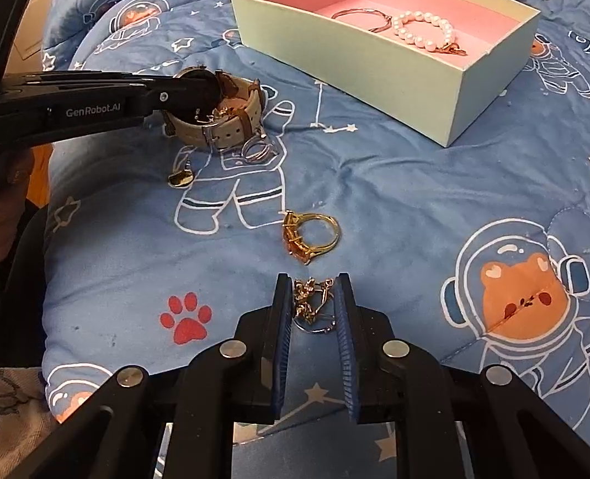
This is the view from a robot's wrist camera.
What's the camera depth reading for the orange stone seen at column 309, row 237? I need it in inches. About 5.8 in
What's the camera depth reading for the surface at column 69, row 63? I need it in inches. About 13.6 in
What's the camera depth reading for the blue quilt seen at column 421, row 198? I need it in inches. About 6.0 in
What's the camera depth reading for the small gold earring seen at column 309, row 299? I need it in inches. About 5.2 in
What's the camera depth reading for the surface at column 127, row 351? I need it in inches. About 4.9 in
What's the camera depth reading for the surface at column 122, row 303? I need it in inches. About 5.4 in
I'd like the distance from the camera to the surface at column 344, row 160. I need it in inches. About 6.6 in
